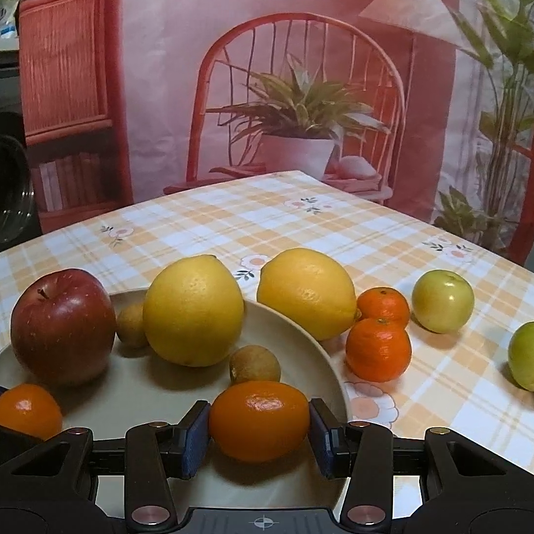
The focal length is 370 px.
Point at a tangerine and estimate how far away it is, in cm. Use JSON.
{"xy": [258, 420], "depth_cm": 13.0}
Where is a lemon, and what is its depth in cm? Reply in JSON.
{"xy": [192, 307], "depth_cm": 17.8}
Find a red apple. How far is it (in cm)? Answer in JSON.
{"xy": [64, 316], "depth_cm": 15.7}
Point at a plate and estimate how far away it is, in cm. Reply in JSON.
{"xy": [141, 389], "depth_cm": 19.2}
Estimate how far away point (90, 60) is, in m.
0.469
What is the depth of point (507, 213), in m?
0.745
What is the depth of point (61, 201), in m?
0.612
